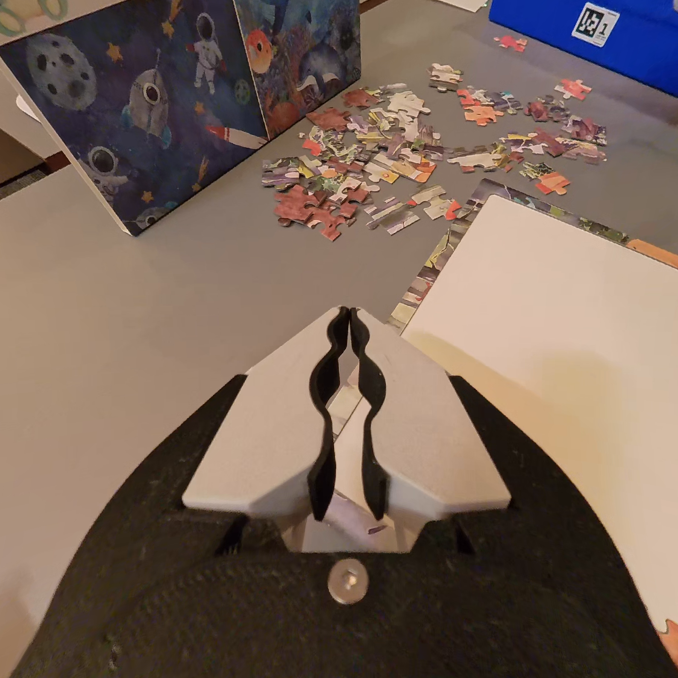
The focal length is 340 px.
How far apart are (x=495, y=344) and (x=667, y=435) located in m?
0.109

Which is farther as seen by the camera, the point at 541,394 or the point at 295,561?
the point at 541,394

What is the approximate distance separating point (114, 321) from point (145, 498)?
19.7cm

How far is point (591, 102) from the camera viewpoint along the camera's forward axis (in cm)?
37.3

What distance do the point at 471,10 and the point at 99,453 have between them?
0.664 metres

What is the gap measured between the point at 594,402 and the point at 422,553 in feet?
0.673

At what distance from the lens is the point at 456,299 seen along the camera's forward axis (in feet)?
0.785

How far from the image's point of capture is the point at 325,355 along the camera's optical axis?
4.12 inches

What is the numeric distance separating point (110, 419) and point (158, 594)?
0.177 m

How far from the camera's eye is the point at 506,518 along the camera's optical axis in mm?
60

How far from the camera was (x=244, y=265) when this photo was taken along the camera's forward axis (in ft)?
0.826

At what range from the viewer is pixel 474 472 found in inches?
2.69

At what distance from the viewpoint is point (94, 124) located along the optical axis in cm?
21.3

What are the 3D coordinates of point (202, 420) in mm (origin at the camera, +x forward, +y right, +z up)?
(83, -32, -20)

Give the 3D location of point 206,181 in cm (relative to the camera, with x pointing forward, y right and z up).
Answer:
(28.9, -10.6, 12.7)

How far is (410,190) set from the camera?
11.69 inches

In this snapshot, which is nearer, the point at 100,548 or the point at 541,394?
the point at 100,548

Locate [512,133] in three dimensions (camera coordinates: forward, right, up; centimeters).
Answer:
(34.1, 17.4, 20.3)

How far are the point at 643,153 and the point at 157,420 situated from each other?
480 mm

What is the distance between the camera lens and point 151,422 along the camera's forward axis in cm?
19.5
